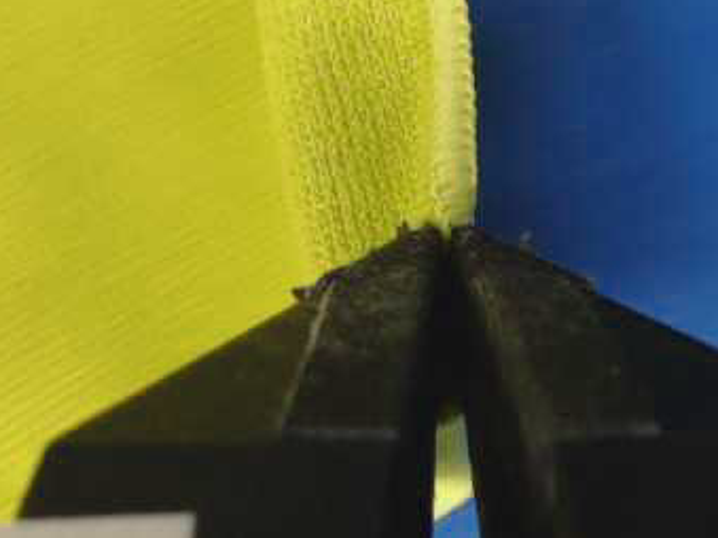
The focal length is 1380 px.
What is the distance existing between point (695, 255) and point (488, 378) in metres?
0.121

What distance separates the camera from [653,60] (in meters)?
0.235

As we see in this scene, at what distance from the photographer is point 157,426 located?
91 millimetres

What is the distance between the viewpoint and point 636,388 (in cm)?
9.9

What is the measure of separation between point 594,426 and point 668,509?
13 millimetres

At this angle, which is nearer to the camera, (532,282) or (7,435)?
(532,282)

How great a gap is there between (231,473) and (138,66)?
0.467 ft

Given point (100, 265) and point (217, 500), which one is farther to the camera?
point (100, 265)

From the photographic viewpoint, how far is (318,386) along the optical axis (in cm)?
10.0

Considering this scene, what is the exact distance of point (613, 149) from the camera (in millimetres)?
233

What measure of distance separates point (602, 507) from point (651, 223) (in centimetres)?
15.8

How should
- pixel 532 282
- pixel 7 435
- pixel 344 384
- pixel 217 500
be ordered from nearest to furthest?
1. pixel 217 500
2. pixel 344 384
3. pixel 532 282
4. pixel 7 435

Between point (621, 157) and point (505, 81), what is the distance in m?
0.024

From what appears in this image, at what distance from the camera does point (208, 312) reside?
0.211m

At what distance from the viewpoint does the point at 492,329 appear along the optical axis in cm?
11.8

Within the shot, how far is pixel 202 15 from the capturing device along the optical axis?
21.7cm

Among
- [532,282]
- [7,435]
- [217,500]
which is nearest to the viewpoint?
[217,500]

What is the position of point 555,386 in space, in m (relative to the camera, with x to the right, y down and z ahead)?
(0.014, 0.009, 0.100)

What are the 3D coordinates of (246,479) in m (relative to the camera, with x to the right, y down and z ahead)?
(-0.007, 0.013, 0.083)

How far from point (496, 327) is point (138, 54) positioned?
0.116m

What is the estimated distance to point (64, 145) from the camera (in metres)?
0.215

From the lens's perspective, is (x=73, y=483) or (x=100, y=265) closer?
(x=73, y=483)

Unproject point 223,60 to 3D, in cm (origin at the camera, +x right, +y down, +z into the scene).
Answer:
(-2.1, -3.3, 21.6)
